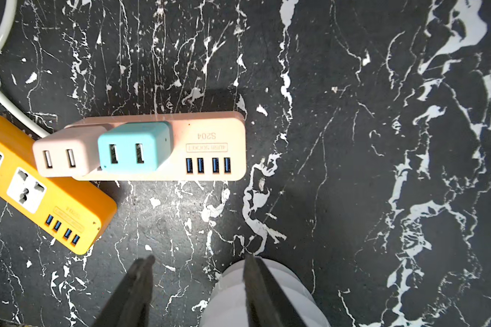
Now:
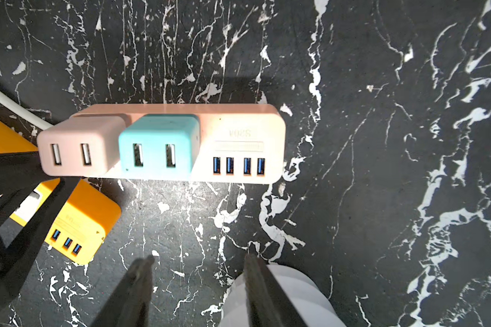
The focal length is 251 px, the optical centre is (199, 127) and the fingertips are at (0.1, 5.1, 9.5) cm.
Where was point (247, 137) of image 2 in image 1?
[213, 139]
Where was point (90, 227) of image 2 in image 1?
[88, 218]
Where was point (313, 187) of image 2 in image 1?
[290, 181]
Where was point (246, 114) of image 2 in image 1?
[211, 119]
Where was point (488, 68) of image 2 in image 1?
[437, 69]
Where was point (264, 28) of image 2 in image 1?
[239, 39]
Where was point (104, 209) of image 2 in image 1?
[100, 202]
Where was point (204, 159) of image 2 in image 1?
[177, 160]
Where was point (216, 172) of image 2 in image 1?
[189, 172]
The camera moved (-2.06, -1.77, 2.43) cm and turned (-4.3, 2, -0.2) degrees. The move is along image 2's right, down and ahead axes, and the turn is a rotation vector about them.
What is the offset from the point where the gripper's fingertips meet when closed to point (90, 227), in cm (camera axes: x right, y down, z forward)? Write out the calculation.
Match in image 1: (88, 218)
Lens distortion: small
Without the rotation = (88, 218) rotated by (4.3, -2, 0.2) degrees = (80, 198)
Shift in y = 198 − 227 = -29 px
Pixels from centre = 198 − 127 = 71 px
Depth = (focal length × move down − pixels from centre × move ahead) / shift = (251 × (-1.77) − 71 × 2.43) / (-29) = (-444.27 − 172.53) / (-29) = -616.8 / (-29) = 21.3 cm
Right of the camera ≈ -9.1 cm
Down from the camera ≈ 7.9 cm
From the fingertips = (right, down, depth) − fingertips = (-9.1, 7.9, 21.3) − (0.1, 5.1, 9.5) = (-9.2, 2.8, 11.8) cm
Is that point where the fingertips would close? no
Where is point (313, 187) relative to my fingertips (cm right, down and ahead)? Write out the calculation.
Match in image 1: (290, 181)
Lens distortion: small
Without the rotation = (290, 181) rotated by (4.3, -2, 0.2) degrees = (279, 161)
Shift in x = 279 − 313 = -34 px
Pixels from centre = 279 − 199 = 80 px
Depth = (focal length × move right − pixels from centre × move ahead) / shift = (251 × (-2.06) − 80 × 2.43) / (-34) = (-517.06 − 194.4) / (-34) = -711.46 / (-34) = 20.9 cm
Right of the camera ≈ 9.5 cm
Down from the camera ≈ 4.6 cm
From the fingertips = (right, down, depth) − fingertips = (9.5, 4.6, 20.9) − (0.1, 5.1, 9.5) = (9.4, -0.5, 11.4) cm
Is that point where the fingertips would close? no
